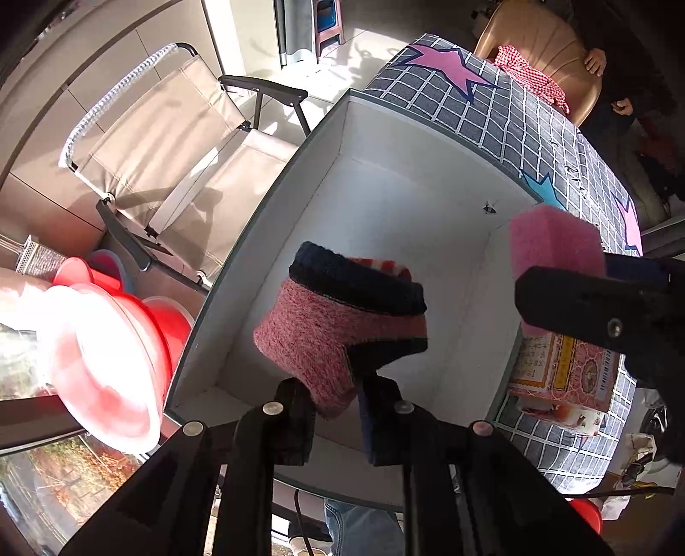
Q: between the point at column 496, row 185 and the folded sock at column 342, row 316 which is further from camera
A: the point at column 496, row 185
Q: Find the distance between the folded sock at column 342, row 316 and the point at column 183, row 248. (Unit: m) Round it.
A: 0.61m
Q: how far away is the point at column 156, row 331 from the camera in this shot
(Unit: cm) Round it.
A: 46cm
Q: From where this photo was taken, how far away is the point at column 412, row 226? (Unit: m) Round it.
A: 0.26m
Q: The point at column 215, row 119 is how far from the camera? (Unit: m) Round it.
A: 0.53m
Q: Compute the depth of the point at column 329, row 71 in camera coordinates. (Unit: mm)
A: 1014mm
